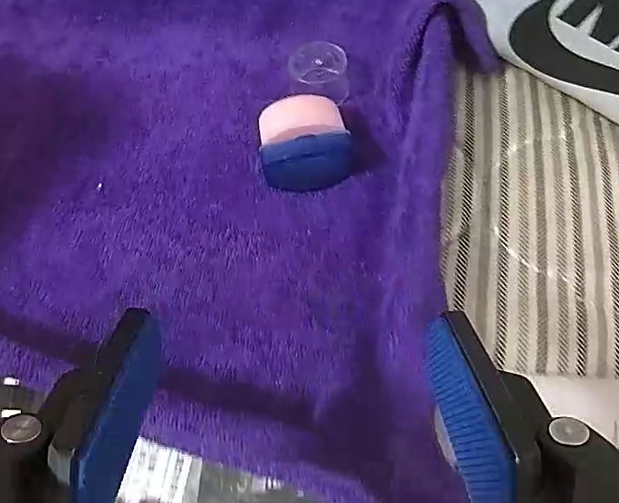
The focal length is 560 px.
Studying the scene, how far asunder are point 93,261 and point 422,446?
0.142 metres

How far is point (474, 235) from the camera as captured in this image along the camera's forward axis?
21.1 cm

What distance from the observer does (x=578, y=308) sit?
192 millimetres

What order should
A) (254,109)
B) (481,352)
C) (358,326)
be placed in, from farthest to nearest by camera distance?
(254,109), (358,326), (481,352)

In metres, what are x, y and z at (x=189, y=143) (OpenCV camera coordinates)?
(-0.052, -0.046, 0.235)

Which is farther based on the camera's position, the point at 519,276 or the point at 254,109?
the point at 254,109

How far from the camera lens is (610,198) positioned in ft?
0.696

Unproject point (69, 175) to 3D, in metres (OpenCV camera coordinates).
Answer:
(-0.108, -0.032, 0.233)

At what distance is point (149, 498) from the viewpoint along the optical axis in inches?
6.82

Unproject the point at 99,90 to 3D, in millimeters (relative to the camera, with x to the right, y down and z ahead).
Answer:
(-105, -78, 256)

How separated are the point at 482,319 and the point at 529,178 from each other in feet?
0.221

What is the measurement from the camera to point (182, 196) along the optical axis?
22.3 centimetres

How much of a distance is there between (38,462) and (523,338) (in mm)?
165

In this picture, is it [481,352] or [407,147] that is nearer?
[481,352]

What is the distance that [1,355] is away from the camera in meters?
0.162

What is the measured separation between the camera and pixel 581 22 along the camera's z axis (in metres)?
0.186

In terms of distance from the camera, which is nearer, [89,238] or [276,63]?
[89,238]

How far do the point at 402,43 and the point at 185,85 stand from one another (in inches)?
4.09

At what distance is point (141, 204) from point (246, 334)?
7.3cm

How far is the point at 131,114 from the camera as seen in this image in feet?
0.809

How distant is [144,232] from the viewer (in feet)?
0.711

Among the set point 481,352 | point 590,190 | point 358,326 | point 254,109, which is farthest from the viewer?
point 254,109
